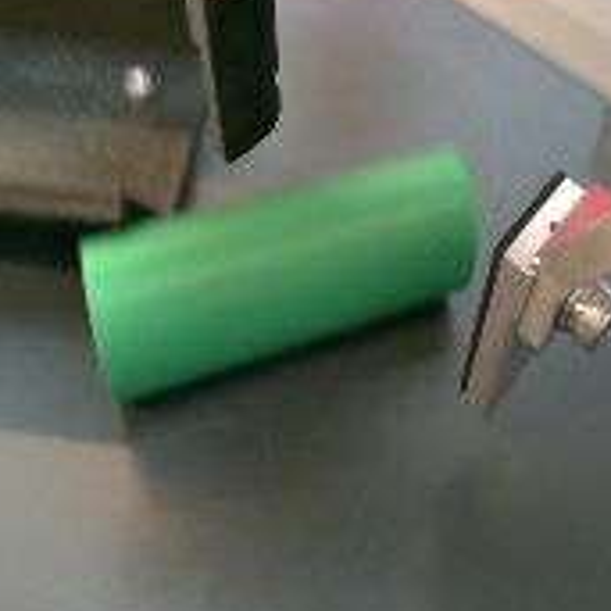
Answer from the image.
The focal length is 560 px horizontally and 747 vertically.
Operator: Could you estimate how far the spot at pixel (266, 101) is from the camera?
Robot: 6.3 inches
Operator: what is distance of the spot at pixel (237, 412) to the camera
Robot: 5.9 inches
Operator: How much is the distance from the spot at pixel (237, 412) to the spot at pixel (416, 530)?
Robot: 2.1 inches
